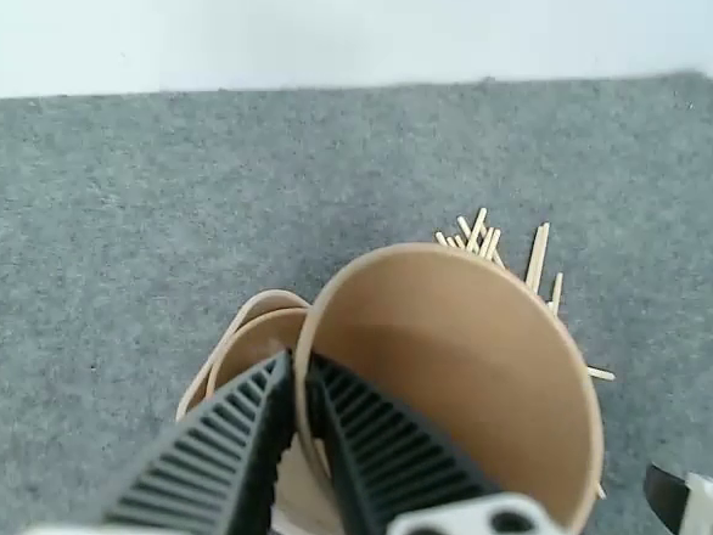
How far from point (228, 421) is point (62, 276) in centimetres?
36.2

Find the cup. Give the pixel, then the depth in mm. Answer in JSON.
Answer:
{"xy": [464, 376], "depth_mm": 174}

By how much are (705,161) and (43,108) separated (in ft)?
1.834

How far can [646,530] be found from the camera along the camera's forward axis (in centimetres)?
34.8

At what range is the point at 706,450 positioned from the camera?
0.370m

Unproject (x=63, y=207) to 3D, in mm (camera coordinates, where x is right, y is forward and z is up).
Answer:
(-232, 435, 48)

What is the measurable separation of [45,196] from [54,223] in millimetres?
28

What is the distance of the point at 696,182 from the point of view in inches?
17.69

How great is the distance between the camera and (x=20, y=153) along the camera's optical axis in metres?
0.456

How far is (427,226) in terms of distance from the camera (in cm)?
43.6

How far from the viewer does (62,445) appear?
355 mm

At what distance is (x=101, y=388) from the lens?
0.371 metres

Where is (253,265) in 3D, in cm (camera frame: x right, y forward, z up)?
(-7.7, 41.0, 0.1)

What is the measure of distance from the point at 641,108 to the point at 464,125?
156 mm

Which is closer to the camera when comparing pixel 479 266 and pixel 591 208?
pixel 479 266

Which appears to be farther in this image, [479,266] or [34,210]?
[34,210]

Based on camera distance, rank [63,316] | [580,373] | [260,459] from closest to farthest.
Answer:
[260,459], [580,373], [63,316]

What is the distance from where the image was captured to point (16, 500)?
1.115ft
